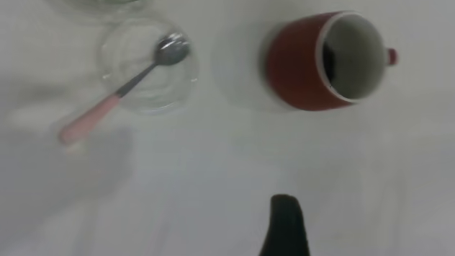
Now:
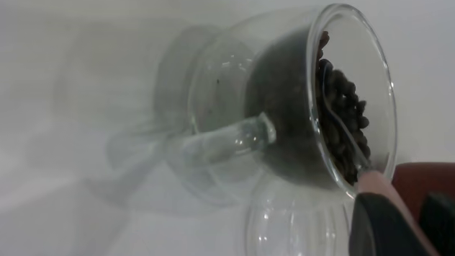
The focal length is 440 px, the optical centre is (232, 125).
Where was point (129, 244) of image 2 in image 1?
[13, 35]
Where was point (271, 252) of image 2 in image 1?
[140, 66]
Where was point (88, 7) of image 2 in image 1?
out of view
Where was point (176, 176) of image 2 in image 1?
[50, 3]
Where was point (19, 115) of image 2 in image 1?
out of view
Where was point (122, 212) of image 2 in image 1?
[8, 17]
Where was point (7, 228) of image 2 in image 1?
out of view
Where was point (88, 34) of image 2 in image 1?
out of view
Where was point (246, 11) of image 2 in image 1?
out of view
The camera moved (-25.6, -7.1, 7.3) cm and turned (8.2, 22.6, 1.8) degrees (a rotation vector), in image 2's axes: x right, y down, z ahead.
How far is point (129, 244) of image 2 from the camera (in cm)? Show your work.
Same point in image 1: (13, 35)
Lens distortion: small
With the camera's turn undone = (13, 35) rotated by (-8.2, -22.6, -1.8) degrees = (-269, 92)
Parallax in x = -269 - 129 = -398 px
Pixels from centre = -269 - 232 = -501 px
Depth = (focal length * move right - pixels from centre * move ahead) / parallax = (440 * (-25.6) - (-501) * 7.3) / (-398) = (-11264 - (-3657.3)) / (-398) = -7606.7 / (-398) = 19.1 cm
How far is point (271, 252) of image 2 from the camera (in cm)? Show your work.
Same point in image 1: (140, 66)
Lens distortion: small
With the camera's turn undone = (140, 66) rotated by (-8.2, -22.6, -1.8) degrees = (-69, 132)
Parallax in x = -69 - 271 = -340 px
Pixels from centre = -69 - 232 = -301 px
Depth = (focal length * move right - pixels from centre * move ahead) / parallax = (440 * (-25.6) - (-301) * 7.3) / (-340) = (-11264 - (-2197.3)) / (-340) = -9066.7 / (-340) = 26.7 cm
